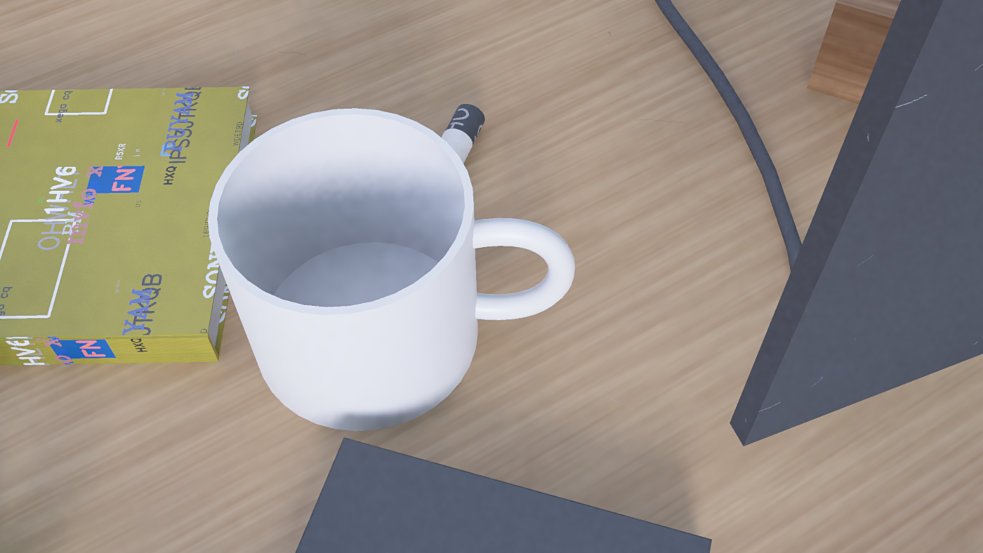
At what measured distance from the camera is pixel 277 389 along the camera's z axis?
0.386 m

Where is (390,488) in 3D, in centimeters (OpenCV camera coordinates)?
(-3.5, 7.3, 35.2)

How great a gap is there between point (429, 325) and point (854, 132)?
185 mm

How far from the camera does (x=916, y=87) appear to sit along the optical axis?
17.6 cm

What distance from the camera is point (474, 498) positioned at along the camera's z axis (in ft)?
1.148

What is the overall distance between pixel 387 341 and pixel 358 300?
0.081 meters

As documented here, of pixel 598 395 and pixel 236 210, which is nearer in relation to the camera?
pixel 236 210

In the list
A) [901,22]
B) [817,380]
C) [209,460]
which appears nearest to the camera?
[901,22]

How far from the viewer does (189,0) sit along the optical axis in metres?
0.533

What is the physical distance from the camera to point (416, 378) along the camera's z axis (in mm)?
369

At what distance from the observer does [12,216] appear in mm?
426

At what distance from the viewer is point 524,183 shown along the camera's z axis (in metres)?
0.460

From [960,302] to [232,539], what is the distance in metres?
0.253

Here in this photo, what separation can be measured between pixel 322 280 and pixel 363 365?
85 mm

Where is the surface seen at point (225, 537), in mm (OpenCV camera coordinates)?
(-95, 94, 365)

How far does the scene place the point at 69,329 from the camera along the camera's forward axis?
15.49 inches

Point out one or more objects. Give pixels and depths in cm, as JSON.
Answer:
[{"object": "mug", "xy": [361, 243], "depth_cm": 43.6}]

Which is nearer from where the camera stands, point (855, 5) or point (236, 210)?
point (236, 210)
